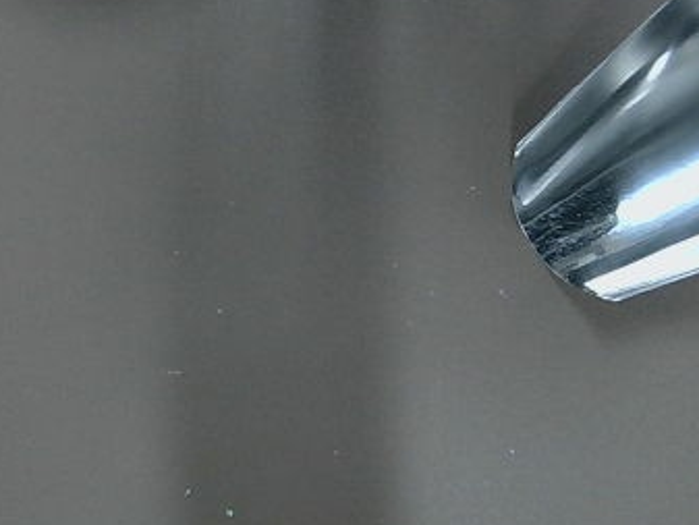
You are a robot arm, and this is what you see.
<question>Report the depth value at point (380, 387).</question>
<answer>38.7 cm</answer>
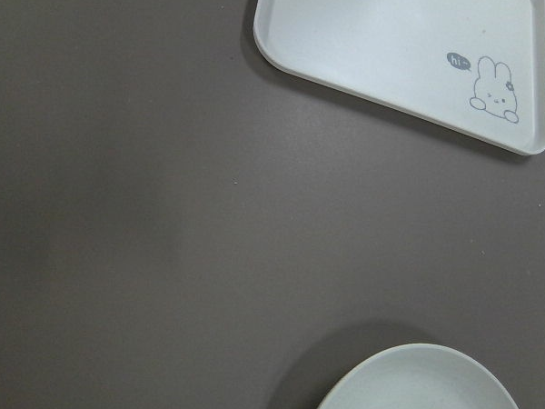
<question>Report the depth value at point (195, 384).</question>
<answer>26.7 cm</answer>
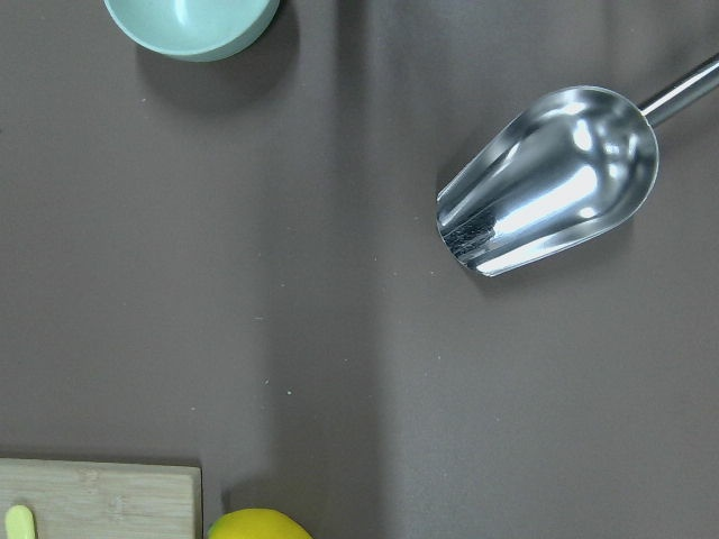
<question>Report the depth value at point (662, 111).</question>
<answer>33.6 cm</answer>
